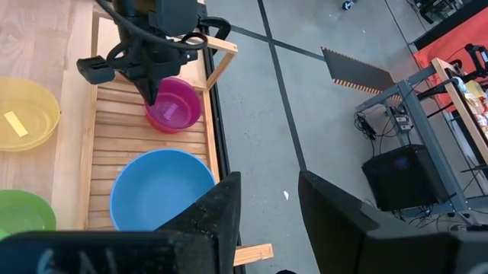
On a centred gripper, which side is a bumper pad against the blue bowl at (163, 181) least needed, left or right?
right
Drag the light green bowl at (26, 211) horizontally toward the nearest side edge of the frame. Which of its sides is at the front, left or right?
left
